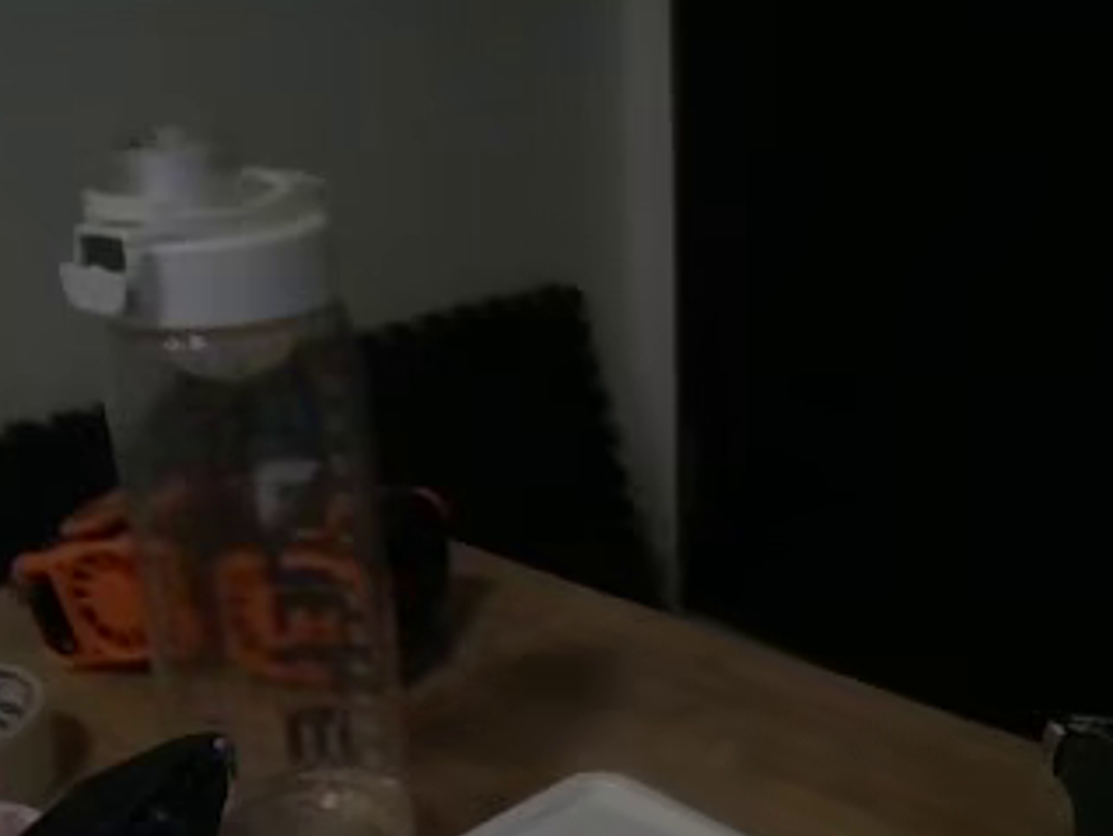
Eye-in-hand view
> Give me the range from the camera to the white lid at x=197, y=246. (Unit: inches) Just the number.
15.0
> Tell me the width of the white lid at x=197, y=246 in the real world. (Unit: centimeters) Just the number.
6.7
